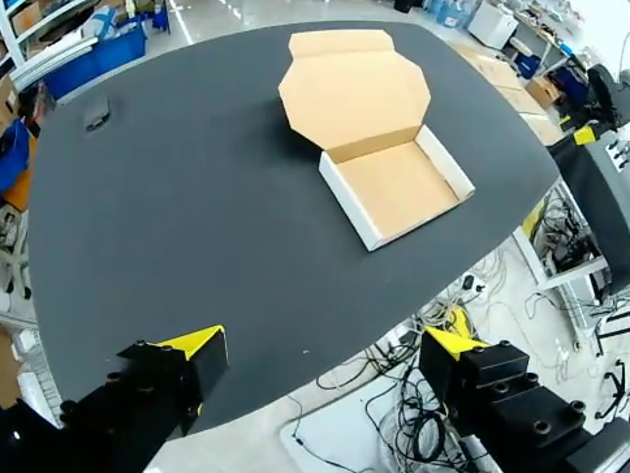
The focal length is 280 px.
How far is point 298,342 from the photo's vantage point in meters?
0.297

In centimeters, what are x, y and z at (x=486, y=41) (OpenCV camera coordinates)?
(230.0, -265.8, 247.4)

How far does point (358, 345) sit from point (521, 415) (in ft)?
0.906

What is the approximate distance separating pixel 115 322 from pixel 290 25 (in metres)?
0.735

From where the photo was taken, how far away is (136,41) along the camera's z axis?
140.6cm

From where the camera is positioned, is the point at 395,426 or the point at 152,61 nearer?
the point at 152,61

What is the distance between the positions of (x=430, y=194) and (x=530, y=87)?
364.9 centimetres

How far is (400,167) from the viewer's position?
0.410 m

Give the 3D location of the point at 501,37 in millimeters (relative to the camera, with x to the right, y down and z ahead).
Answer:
(2552, -2757, 2364)

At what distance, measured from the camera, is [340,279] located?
33.2 centimetres

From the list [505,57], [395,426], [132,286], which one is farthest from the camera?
[505,57]

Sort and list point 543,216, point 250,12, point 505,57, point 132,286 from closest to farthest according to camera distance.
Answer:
point 132,286 → point 543,216 → point 250,12 → point 505,57

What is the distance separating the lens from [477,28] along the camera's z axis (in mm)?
2461

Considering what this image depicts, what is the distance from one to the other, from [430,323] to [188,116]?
1.107 metres

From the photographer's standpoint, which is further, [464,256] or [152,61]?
[152,61]

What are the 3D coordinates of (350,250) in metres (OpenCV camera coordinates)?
(0.045, 0.018, 0.347)

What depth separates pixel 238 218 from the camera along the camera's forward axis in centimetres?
34.2

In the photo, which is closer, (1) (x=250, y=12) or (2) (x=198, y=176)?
(2) (x=198, y=176)

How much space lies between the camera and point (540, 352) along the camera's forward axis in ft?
3.658

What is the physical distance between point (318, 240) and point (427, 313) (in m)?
0.919

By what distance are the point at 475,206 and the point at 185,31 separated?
2.647 meters

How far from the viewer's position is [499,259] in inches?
50.14

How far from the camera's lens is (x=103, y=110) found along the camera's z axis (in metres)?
0.364
